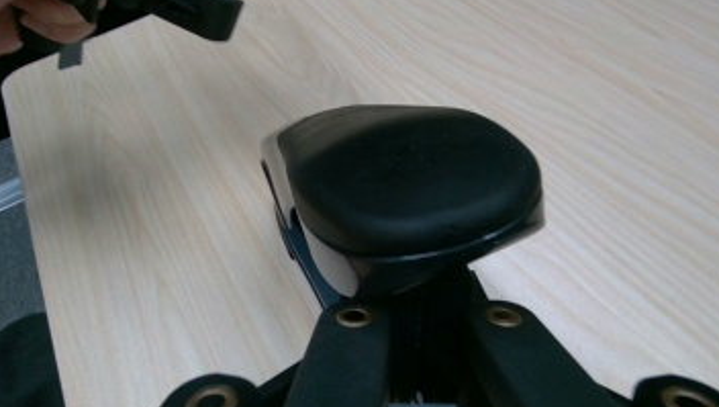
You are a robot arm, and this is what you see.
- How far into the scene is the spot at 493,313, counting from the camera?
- 7.6 cm
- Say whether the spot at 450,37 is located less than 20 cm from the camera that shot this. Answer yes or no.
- no
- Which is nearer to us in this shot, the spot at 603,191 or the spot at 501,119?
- the spot at 603,191
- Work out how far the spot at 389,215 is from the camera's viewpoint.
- 7.5 cm
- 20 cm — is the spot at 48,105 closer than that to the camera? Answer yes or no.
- no
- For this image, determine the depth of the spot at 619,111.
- 31.5 cm
